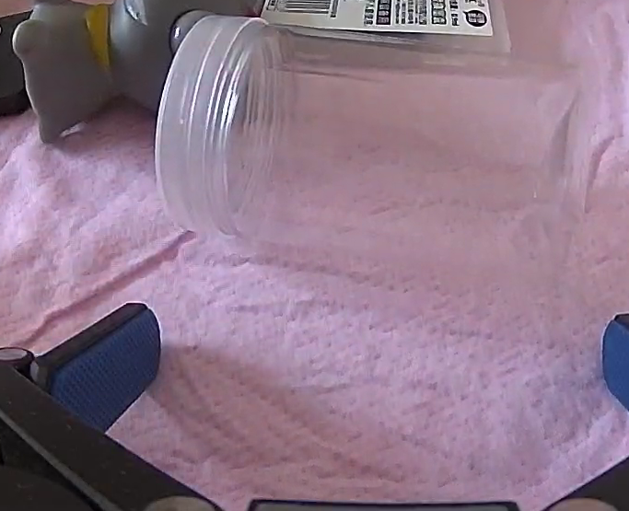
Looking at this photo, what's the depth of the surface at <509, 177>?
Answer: 179 millimetres
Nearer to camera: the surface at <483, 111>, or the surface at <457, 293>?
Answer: The surface at <457, 293>
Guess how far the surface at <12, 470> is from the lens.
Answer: 66 millimetres
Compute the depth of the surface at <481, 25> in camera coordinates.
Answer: 206 millimetres
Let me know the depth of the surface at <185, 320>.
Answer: 159 millimetres
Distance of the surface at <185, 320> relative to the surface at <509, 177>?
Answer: 93 millimetres
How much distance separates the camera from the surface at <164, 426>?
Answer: 143 millimetres
